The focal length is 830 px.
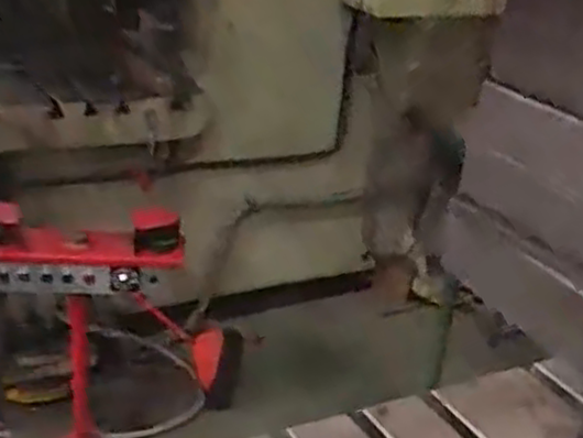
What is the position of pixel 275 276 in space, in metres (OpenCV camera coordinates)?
(-0.047, 0.168, 2.381)

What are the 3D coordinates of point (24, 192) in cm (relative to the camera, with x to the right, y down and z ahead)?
(-60.4, -6.1, 184.9)

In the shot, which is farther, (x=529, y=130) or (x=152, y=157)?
(x=152, y=157)

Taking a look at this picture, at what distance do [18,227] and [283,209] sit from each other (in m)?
0.82

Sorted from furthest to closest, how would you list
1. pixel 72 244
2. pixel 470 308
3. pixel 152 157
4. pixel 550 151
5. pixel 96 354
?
1. pixel 470 308
2. pixel 96 354
3. pixel 152 157
4. pixel 72 244
5. pixel 550 151

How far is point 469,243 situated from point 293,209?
78.62 inches

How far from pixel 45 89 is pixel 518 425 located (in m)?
1.28

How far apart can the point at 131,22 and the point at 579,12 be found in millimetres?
1960

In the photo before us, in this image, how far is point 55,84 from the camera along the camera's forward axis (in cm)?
182.9

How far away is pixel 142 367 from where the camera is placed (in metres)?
2.25

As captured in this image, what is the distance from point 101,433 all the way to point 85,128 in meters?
0.85

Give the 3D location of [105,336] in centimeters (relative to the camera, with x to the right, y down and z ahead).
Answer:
(-49.6, 31.2, 216.4)

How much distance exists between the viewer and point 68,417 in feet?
7.00

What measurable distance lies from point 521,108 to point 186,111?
1637 millimetres

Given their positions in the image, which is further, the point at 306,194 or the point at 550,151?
the point at 306,194

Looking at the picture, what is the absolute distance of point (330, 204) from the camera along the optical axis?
228.6 centimetres

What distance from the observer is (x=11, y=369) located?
2.06 metres

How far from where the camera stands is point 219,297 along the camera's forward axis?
2376mm

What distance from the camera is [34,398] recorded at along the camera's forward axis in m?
2.09

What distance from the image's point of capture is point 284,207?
89.79 inches

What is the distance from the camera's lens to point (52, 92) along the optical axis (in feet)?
5.80

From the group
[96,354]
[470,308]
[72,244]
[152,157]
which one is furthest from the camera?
[470,308]
